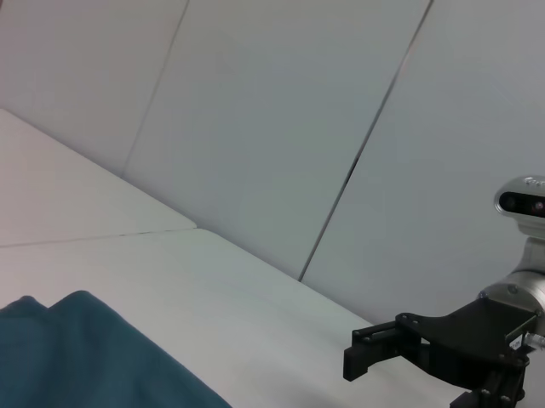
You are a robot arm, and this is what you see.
Query: Does the surface at (145, 87) or the surface at (55, 178) sit farther from the camera?
A) the surface at (55, 178) B) the surface at (145, 87)
Result: B
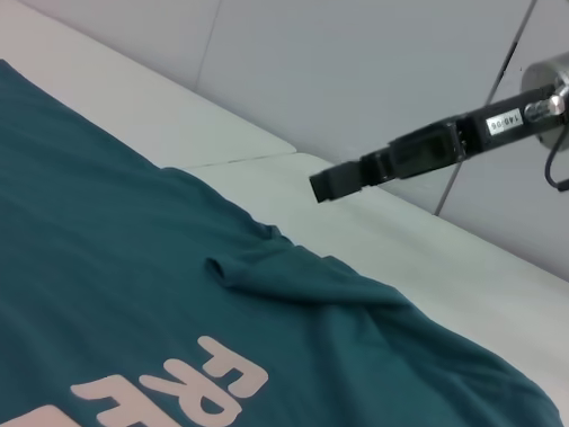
Query: Does the table located at (468, 272) or the surface at (5, 230) sit farther from the camera?
A) the table located at (468, 272) B) the surface at (5, 230)
Result: A
